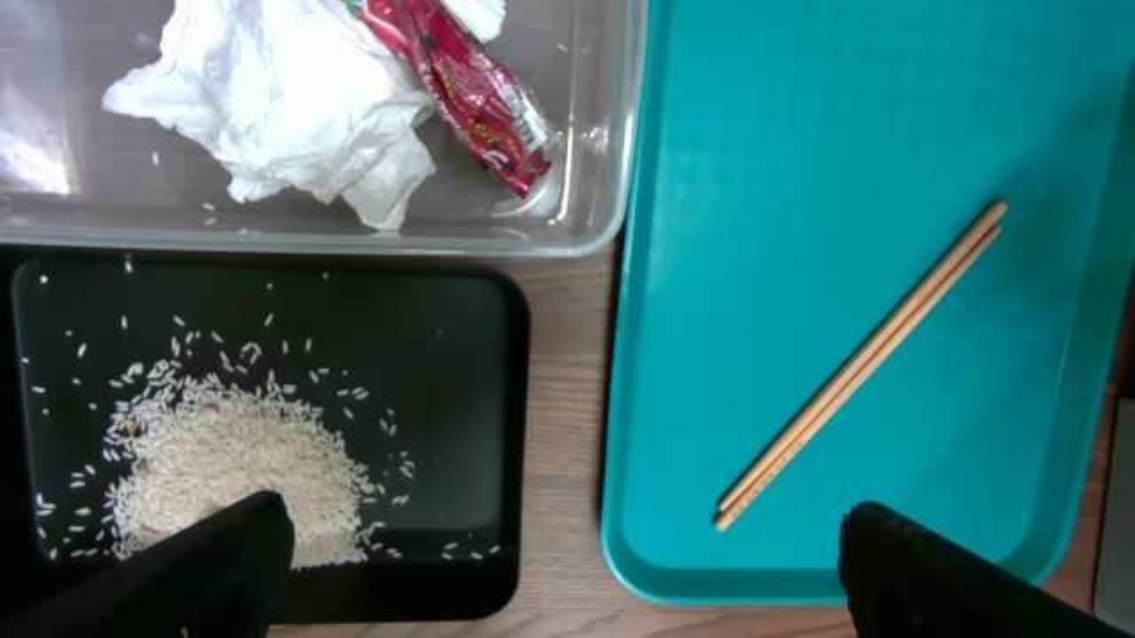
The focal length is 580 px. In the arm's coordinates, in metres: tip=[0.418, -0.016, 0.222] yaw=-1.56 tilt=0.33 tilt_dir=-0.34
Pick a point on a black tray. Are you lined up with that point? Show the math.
Black tray: pixel (419, 328)
Going straight down, the gripper lands at: (519, 324)
Error right in the image ≈ -0.054 m
Error up in the image ≈ -0.002 m
Image right, in the arm's axes = (cos(yaw), sin(yaw)) = (cos(-1.56), sin(-1.56)) = (0.011, -1.000)
Image up, in the arm's axes = (-sin(yaw), cos(yaw)) = (1.000, 0.011)
Move = error right × image right + error up × image up = -0.054 × (0.011, -1.000) + (-0.002) × (1.000, 0.011) = (-0.003, 0.054) m
Target = tip + move = (0.418, -0.016) + (-0.003, 0.054) = (0.415, 0.038) m
Length of the move = √((-0.003)² + 0.054²) = 0.054 m
Lined up (within 0.02 m)? 0.054 ≥ 0.02, so no
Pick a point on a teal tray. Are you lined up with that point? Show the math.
Teal tray: pixel (848, 117)
Going straight down, the gripper lands at: (519, 324)
Error right in the image ≈ 0.181 m
Error up in the image ≈ 0.115 m
Image right, in the arm's axes = (cos(yaw), sin(yaw)) = (cos(-1.56), sin(-1.56)) = (0.011, -1.000)
Image up, in the arm's axes = (-sin(yaw), cos(yaw)) = (1.000, 0.011)
Move = error right × image right + error up × image up = 0.181 × (0.011, -1.000) + 0.115 × (1.000, 0.011) = (0.117, -0.180) m
Target = tip + move = (0.418, -0.016) + (0.117, -0.180) = (0.535, -0.196) m
Length of the move = √(0.117² + (-0.180)²) = 0.215 m
Lined up (within 0.02 m)? 0.215 ≥ 0.02, so no
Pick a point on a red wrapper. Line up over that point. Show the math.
Red wrapper: pixel (486, 105)
Going straight down, the gripper lands at: (519, 324)
Error right in the image ≈ -0.016 m
Error up in the image ≈ 0.107 m
Image right, in the arm's axes = (cos(yaw), sin(yaw)) = (cos(-1.56), sin(-1.56)) = (0.011, -1.000)
Image up, in the arm's axes = (-sin(yaw), cos(yaw)) = (1.000, 0.011)
Move = error right × image right + error up × image up = -0.016 × (0.011, -1.000) + 0.107 × (1.000, 0.011) = (0.107, 0.017) m
Target = tip + move = (0.418, -0.016) + (0.107, 0.017) = (0.525, 0.001) m
Length of the move = √(0.107² + 0.017²) = 0.108 m
Lined up already (within 0.02 m)? 0.108 ≥ 0.02, so no
